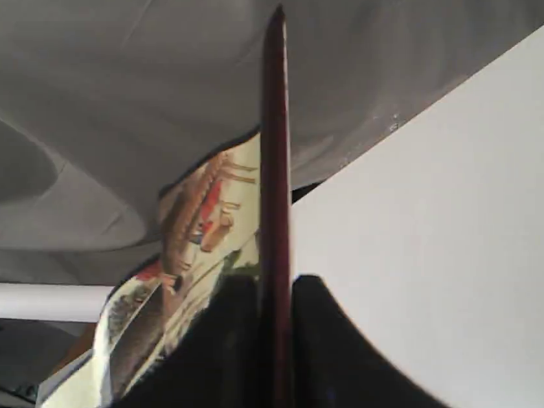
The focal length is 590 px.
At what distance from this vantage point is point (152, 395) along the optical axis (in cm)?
7.2

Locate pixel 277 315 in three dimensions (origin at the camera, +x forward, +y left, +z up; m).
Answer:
(0.098, -0.001, -0.018)

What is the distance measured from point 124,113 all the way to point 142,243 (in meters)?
0.814

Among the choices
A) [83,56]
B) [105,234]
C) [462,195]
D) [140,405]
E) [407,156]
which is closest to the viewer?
[140,405]

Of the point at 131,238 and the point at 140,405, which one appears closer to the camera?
the point at 140,405

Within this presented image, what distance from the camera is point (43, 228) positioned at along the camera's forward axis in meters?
2.251

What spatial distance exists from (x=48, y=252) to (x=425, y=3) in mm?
1829

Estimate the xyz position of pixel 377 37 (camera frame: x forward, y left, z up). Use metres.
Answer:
(1.382, -0.251, 0.398)

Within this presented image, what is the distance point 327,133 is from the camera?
1729 millimetres

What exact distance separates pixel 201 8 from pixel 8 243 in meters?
1.502

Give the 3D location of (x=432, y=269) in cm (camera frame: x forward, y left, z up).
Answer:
(36.6, -10.0, -4.0)

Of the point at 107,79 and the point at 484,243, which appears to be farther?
the point at 107,79

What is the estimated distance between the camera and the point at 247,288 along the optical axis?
0.108m

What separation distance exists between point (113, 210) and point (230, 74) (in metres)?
0.851

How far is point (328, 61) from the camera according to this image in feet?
4.756

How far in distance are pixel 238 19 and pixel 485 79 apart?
3.365 ft

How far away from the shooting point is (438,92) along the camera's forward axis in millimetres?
1522

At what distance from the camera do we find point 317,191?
0.504m

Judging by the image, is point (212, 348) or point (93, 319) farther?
point (93, 319)

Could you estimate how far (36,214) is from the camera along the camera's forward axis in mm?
2154

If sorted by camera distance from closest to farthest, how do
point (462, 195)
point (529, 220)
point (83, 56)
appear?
point (529, 220), point (462, 195), point (83, 56)

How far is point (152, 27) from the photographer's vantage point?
1362 millimetres

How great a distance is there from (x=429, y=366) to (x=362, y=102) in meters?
1.309
